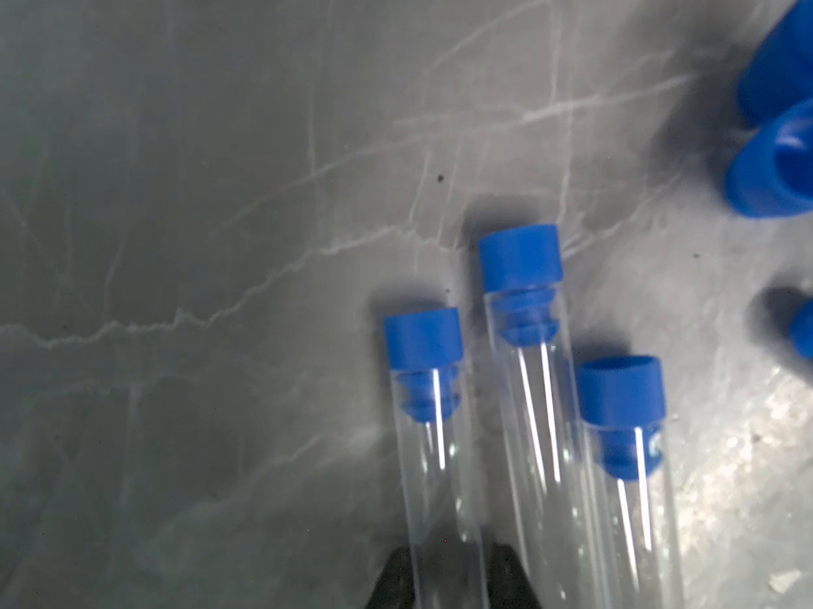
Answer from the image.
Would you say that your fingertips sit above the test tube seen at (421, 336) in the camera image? no
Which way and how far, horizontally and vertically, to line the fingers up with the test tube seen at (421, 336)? left 0.9 cm, up 4.5 cm
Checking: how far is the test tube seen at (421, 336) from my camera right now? around 8.8 cm
